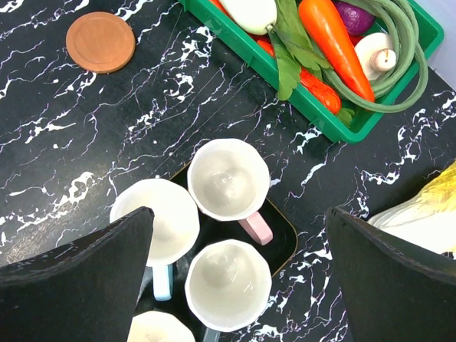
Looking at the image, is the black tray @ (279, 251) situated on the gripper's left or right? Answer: right
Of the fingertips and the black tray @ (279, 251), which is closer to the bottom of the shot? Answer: the black tray @ (279, 251)
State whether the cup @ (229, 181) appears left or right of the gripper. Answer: left
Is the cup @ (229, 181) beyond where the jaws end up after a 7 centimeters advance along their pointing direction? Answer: yes
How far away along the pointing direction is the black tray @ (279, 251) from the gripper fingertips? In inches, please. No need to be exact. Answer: 4 inches
